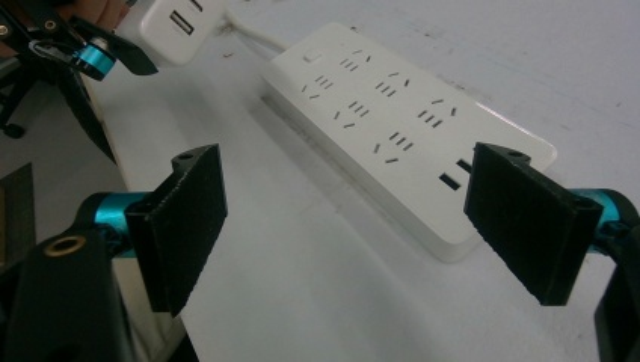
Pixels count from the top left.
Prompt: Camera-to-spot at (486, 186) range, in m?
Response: 0.099m

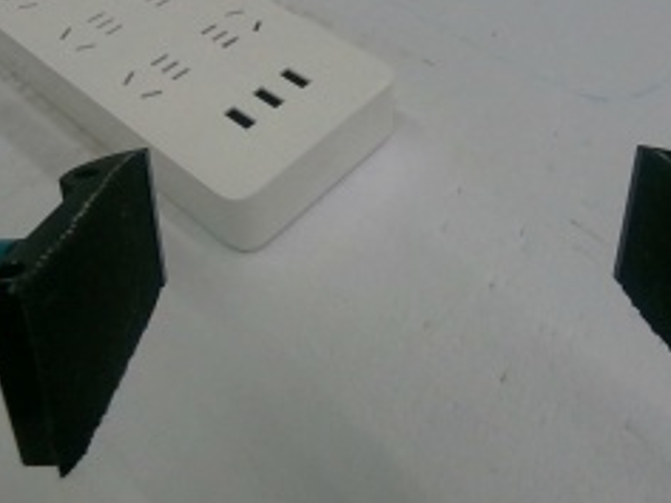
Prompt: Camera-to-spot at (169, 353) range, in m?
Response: 0.196m

